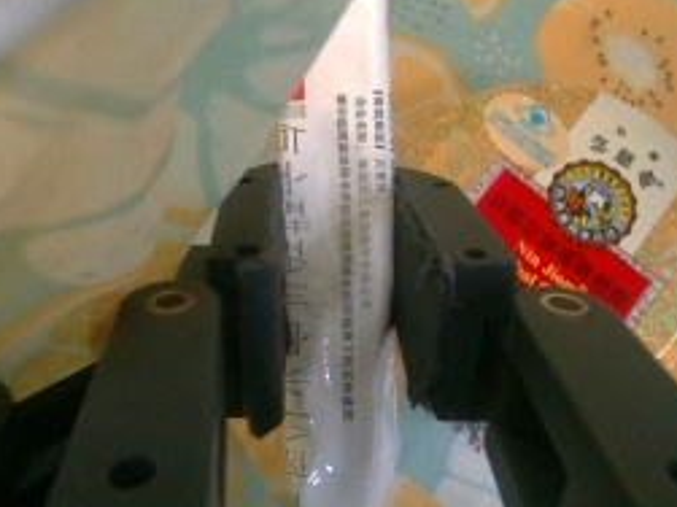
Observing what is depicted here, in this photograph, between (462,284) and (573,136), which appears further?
(573,136)

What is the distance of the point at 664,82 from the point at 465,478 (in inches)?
4.45

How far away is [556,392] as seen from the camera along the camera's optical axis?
67 millimetres

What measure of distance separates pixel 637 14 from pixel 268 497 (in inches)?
6.02

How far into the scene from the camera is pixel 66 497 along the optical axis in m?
0.049

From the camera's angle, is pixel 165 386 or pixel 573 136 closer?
pixel 165 386

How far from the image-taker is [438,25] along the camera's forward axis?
0.155 meters

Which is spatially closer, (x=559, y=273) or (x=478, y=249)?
(x=478, y=249)

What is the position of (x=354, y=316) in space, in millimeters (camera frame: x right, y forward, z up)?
(2, 95, -10)

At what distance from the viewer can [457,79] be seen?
15.1cm

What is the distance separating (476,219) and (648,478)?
0.148 feet

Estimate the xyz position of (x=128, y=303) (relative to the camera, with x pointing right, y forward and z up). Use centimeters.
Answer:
(-2.8, 7.6, -0.7)

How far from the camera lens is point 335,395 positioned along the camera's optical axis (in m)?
0.095

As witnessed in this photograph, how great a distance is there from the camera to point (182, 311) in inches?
2.97

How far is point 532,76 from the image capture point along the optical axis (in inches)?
6.07

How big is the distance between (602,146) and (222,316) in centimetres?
9.0

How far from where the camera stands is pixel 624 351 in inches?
2.86

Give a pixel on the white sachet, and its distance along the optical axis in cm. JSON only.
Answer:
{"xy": [338, 206], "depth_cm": 9.4}
